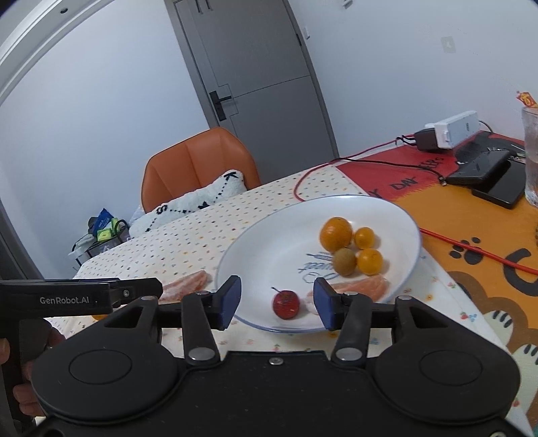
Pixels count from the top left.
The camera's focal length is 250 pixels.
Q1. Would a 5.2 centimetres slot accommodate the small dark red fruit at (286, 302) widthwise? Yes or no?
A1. yes

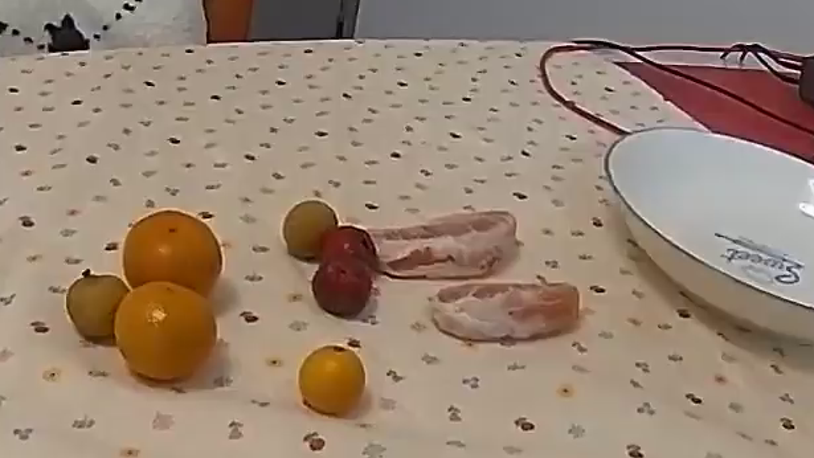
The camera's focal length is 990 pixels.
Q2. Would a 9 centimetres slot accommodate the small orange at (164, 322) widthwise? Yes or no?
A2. yes

